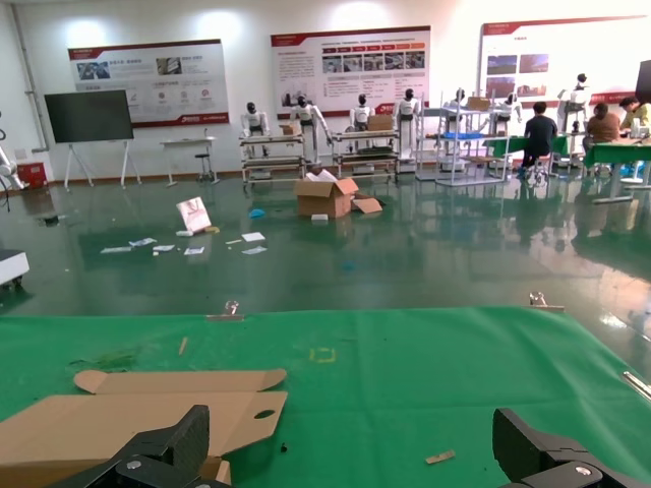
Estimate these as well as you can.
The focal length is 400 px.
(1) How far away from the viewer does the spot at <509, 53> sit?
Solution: Maybe 633.1 centimeters.
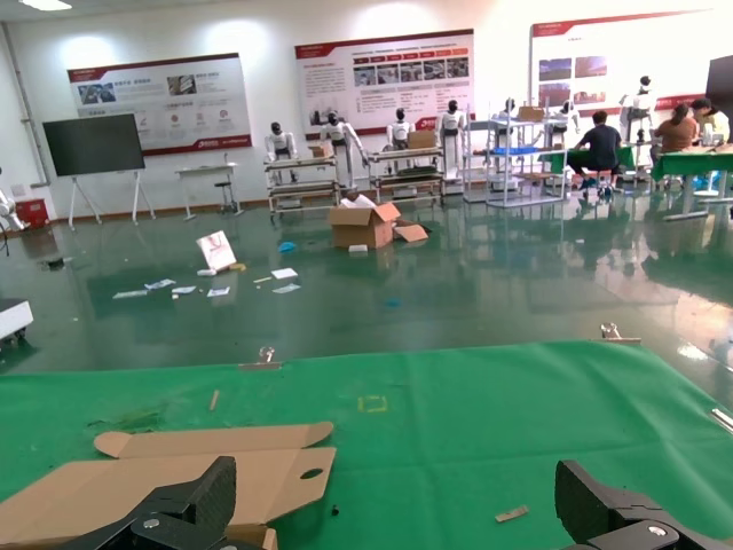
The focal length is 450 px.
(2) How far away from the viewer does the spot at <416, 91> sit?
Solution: Maybe 680.1 centimeters.
